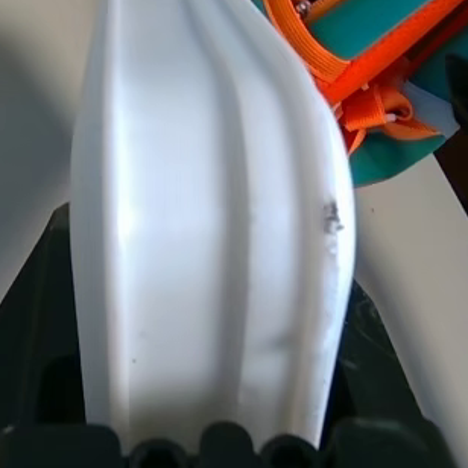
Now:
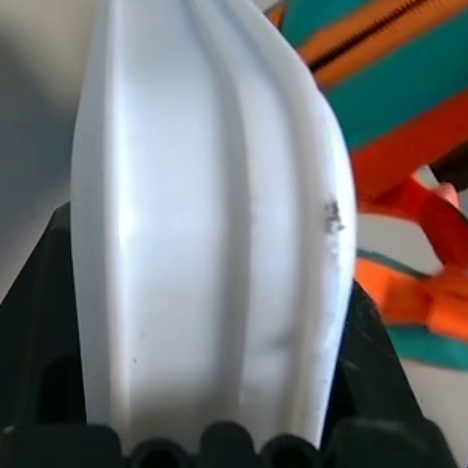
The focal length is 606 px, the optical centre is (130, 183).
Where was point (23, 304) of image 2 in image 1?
on the gripper
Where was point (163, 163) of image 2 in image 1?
moved
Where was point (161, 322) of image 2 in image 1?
moved
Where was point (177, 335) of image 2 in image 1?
moved
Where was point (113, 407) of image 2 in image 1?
on the gripper
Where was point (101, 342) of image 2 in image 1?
on the gripper
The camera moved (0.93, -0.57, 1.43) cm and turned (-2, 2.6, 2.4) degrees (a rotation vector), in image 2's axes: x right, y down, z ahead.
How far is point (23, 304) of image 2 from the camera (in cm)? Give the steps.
Match in image 1: it moves with the camera, so can't triangulate
Estimated depth: about 9.1 cm
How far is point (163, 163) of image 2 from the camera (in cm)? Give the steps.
Match in image 1: it moved, so can't triangulate
Estimated depth: about 7.2 cm
